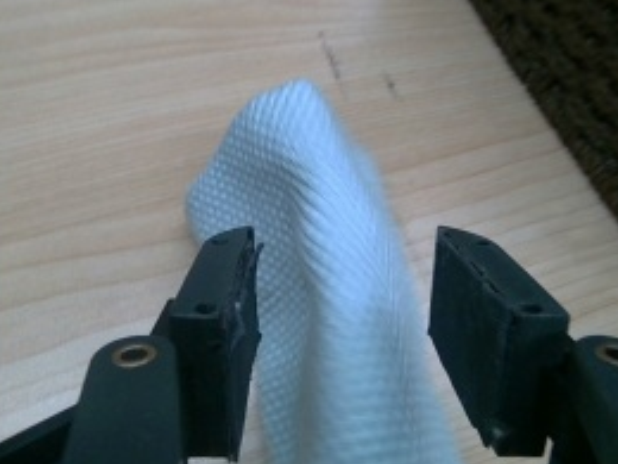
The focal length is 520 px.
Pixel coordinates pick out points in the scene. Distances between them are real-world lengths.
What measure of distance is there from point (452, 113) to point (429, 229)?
0.190ft

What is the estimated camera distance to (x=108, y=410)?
59 millimetres

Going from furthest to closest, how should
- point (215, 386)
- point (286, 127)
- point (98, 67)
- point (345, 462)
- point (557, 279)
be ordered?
1. point (98, 67)
2. point (557, 279)
3. point (286, 127)
4. point (345, 462)
5. point (215, 386)

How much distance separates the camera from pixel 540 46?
0.213 metres

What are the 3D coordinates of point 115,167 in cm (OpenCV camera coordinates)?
(-7.4, -2.4, 19.3)

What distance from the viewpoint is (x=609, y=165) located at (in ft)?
0.636

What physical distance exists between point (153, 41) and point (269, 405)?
16.6cm

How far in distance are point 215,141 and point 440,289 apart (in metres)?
0.128

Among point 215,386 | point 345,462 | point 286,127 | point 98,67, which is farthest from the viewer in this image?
point 98,67

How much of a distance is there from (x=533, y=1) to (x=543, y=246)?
0.101 m

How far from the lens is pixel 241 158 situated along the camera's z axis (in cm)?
16.6

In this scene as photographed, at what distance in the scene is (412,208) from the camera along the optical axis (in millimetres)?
193

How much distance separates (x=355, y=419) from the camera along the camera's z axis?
116 millimetres

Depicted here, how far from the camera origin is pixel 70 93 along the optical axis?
209 millimetres

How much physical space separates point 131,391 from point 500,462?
0.129m

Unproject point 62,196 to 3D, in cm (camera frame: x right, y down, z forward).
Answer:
(-9.1, -1.3, 18.6)

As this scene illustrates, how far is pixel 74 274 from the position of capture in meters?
0.172

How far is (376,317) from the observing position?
13.1 cm

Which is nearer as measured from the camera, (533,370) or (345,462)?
(533,370)

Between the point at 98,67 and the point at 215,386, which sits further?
the point at 98,67

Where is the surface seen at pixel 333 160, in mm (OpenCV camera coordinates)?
(7, -22, 157)

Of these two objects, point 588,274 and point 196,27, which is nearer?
point 588,274
